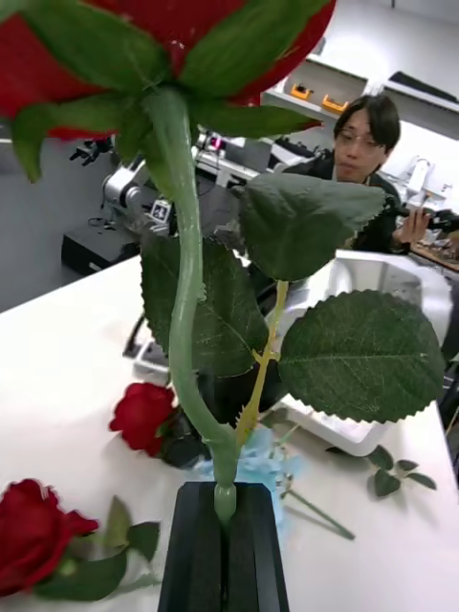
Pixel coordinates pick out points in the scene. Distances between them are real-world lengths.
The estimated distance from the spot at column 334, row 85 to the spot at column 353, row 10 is 0.8 meters.
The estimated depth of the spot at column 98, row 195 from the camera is 3.5 meters.
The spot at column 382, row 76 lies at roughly 4.7 meters from the camera.
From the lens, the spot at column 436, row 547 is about 0.5 meters away.
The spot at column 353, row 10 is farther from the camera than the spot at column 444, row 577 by 4.1 meters.
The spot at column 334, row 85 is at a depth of 4.8 meters.
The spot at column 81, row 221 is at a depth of 2.9 meters.
